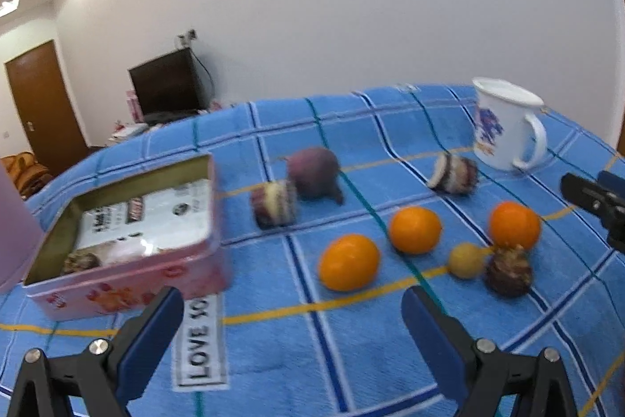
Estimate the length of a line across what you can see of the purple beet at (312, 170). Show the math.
Actual size ≈ 4.7 cm
Edges: (310, 147), (316, 198)
Size in the image = √((316 - 310)² + (198 - 147)²) = 51 px
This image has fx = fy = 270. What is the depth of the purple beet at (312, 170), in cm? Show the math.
Depth = focal length · actual size / size in the image = 270 · 4.7 / 51 = 24.9 cm
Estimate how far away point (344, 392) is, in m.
0.12
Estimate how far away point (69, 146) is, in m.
3.03
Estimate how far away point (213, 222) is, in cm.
18.6
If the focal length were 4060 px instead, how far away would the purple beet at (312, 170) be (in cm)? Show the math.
Depth = focal length · actual size / size in the image = 4060 · 4.7 / 51 = 374.2 cm
